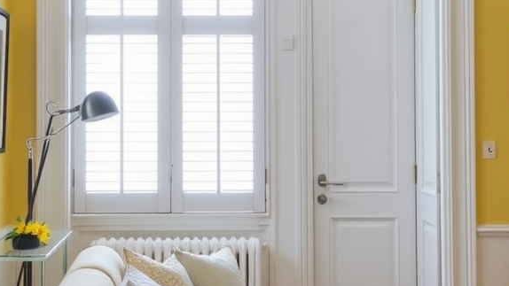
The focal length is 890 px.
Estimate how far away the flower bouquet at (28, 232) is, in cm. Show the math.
Endpoints: (7, 234), (50, 234)
True size ≈ 19.6 cm
Apparent size = 50 - 7 = 43 px
Depth = focal length · true size / apparent size = 890 · 19.6 / 43 = 405.7 cm
